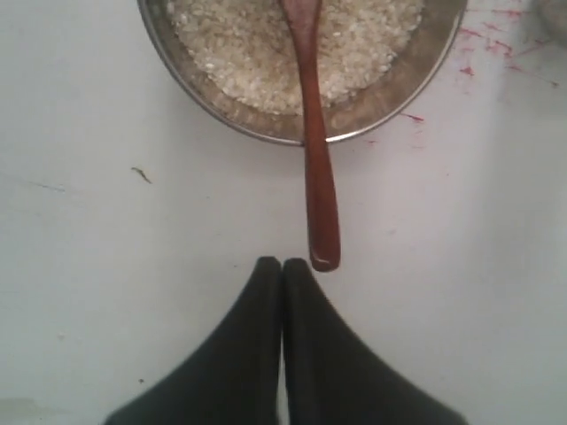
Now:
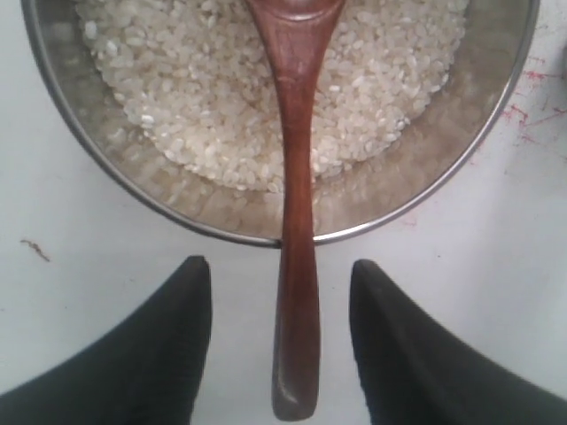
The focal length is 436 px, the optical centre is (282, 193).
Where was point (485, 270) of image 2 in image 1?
[490, 184]
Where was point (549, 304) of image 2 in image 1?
[554, 214]
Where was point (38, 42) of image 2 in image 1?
[149, 16]
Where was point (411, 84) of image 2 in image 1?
[393, 25]
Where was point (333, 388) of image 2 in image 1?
[367, 286]
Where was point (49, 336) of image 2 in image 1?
[153, 239]
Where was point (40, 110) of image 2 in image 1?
[138, 74]
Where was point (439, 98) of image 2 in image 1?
[417, 34]
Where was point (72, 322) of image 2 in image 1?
[168, 229]
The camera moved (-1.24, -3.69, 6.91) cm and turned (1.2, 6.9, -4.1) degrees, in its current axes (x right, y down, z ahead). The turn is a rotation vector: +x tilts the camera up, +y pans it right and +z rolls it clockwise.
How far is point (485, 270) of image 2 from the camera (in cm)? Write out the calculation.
In image 1: (490, 184)
Lens distortion: small
With the camera's turn undone = (490, 184) rotated by (-1.2, -6.9, 4.1) degrees = (429, 206)
Disparity in y = 206 - 270 = -64 px
Pixels from centre = 206 - 193 = 13 px
Depth = (focal length · move down - pixels from centre · move ahead) / disparity = (436 · (-3.69) - 13 · 6.91) / (-64) = (-1608.84 - 89.83) / (-64) = -1698.67 / (-64) = 26.5 cm
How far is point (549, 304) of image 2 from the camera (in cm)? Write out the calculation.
In image 1: (554, 214)
Lens distortion: small
With the camera's turn undone = (554, 214) rotated by (-1.2, -6.9, 4.1) degrees = (484, 238)
Disparity in y = 238 - 304 = -66 px
Pixels from centre = 238 - 193 = 45 px
Depth = (focal length · move down - pixels from centre · move ahead) / disparity = (436 · (-3.69) - 45 · 6.91) / (-66) = (-1608.84 - 310.95) / (-66) = -1919.79 / (-66) = 29.1 cm
